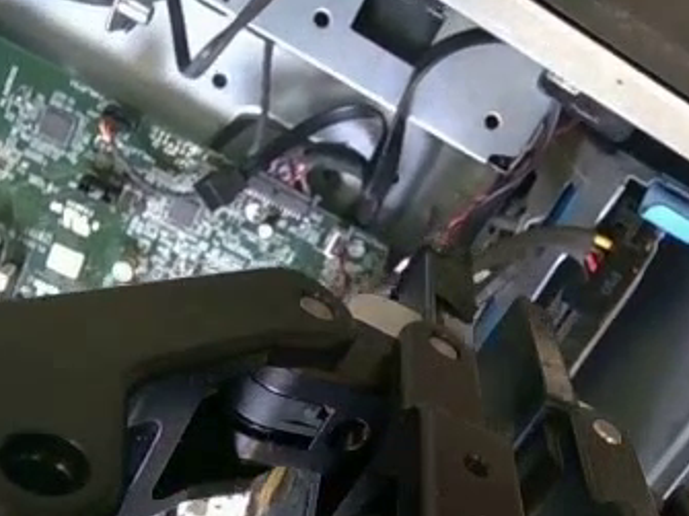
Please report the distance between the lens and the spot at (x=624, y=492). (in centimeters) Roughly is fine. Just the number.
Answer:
10
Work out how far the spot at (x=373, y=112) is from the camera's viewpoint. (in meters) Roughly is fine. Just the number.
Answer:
0.34
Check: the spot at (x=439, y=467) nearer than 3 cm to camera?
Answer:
nope
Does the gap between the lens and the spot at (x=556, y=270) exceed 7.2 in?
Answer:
yep
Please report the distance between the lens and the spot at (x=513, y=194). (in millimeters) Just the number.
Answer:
276
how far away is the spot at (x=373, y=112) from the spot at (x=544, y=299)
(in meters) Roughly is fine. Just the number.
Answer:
0.13
